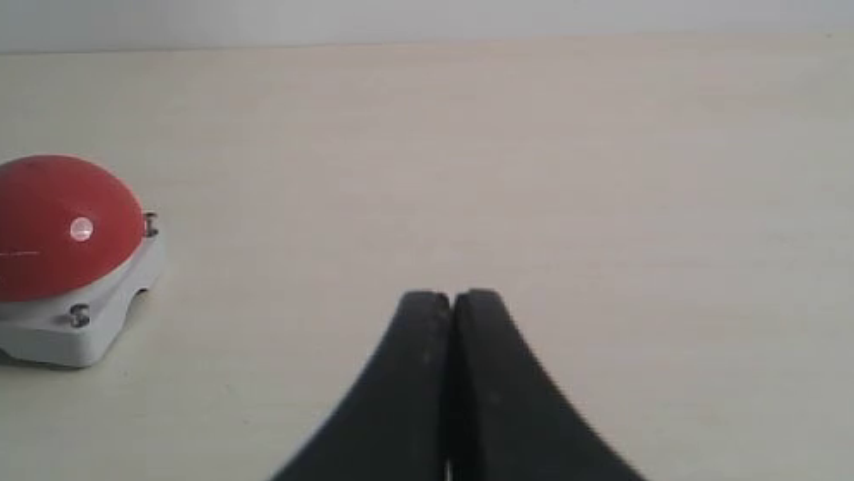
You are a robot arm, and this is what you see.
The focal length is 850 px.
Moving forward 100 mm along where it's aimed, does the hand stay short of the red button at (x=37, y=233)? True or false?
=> true
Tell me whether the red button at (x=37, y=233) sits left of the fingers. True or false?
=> true
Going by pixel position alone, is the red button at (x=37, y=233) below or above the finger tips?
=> above
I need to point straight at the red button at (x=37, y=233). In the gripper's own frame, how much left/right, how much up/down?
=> left by 179 mm and down by 110 mm
